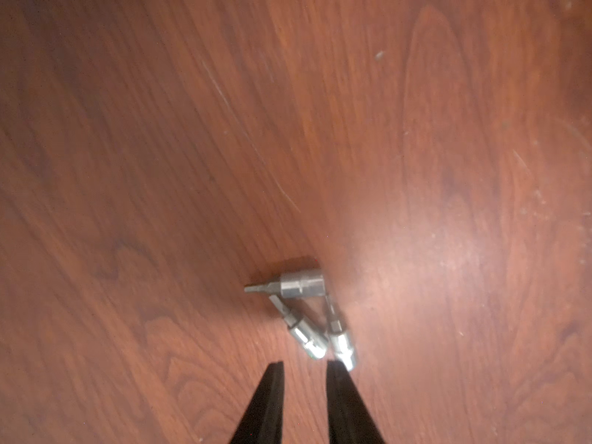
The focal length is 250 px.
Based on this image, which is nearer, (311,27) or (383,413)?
(311,27)

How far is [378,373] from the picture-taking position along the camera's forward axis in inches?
4.85

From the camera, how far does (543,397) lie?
12.4cm

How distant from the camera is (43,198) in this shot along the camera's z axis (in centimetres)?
10.5

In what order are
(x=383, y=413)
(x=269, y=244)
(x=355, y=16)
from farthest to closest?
(x=383, y=413) → (x=269, y=244) → (x=355, y=16)

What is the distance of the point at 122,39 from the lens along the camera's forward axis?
88mm

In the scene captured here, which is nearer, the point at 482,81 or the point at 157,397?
the point at 482,81

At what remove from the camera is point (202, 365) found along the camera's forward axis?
0.126m

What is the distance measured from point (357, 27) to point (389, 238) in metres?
0.072

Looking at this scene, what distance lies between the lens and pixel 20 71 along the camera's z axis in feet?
0.303

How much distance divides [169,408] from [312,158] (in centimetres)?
14.5

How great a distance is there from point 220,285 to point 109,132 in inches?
2.74

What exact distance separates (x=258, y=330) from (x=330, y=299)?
0.038m

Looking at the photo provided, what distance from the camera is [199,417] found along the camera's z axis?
0.136m

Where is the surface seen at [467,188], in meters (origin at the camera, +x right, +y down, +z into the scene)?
(0.068, -0.012, 0.096)

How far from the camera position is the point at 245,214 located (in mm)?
103

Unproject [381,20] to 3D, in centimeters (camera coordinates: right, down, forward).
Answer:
(2.8, -6.2, 8.3)

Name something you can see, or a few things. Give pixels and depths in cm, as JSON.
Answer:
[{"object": "desktop", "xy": [111, 154], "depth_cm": 9.9}]
